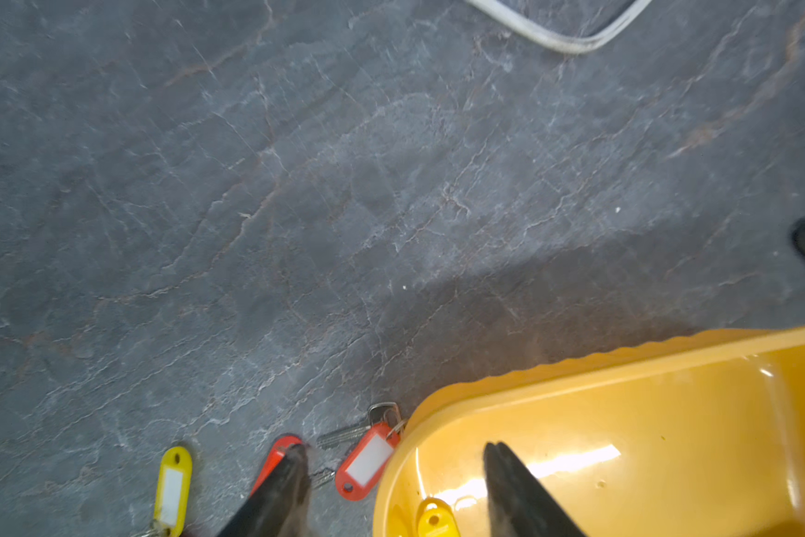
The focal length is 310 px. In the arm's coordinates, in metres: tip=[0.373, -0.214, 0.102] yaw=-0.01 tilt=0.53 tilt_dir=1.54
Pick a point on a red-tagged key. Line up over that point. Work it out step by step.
Red-tagged key: at (358, 476)
Spot straight below the gripper: (395, 379)
Error right in the image: about -0.021 m
Error up in the image: about -0.053 m
Image right, in the arm's axes = (cos(yaw), sin(yaw)) = (cos(-0.01), sin(-0.01)) = (1.000, -0.010)
Image up, in the arm's axes = (-sin(yaw), cos(yaw)) = (0.010, 1.000)
Move = error right * image right + error up * image up = -0.021 * (1.000, -0.010) + (-0.053) * (0.010, 1.000) = (-0.022, -0.053) m
Goal = tip + move = (0.373, -0.214) + (-0.022, -0.053) = (0.351, -0.267) m
Distance to move = sqrt((-0.022)^2 + (-0.053)^2) = 0.057 m
Lined up before moving (within 0.02 m)? 0.057 >= 0.02, so no
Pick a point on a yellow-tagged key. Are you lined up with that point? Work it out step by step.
Yellow-tagged key: at (170, 510)
Spot straight below the gripper: (395, 379)
Error right in the image: about -0.132 m
Error up in the image: about -0.070 m
Image right, in the arm's axes = (cos(yaw), sin(yaw)) = (cos(-0.01), sin(-0.01)) = (1.000, -0.010)
Image up, in the arm's axes = (-sin(yaw), cos(yaw)) = (0.010, 1.000)
Move = error right * image right + error up * image up = -0.132 * (1.000, -0.010) + (-0.070) * (0.010, 1.000) = (-0.133, -0.069) m
Goal = tip + move = (0.373, -0.214) + (-0.133, -0.069) = (0.240, -0.283) m
Distance to move = sqrt((-0.133)^2 + (-0.069)^2) = 0.150 m
Lined up (within 0.02 m)? 0.150 >= 0.02, so no
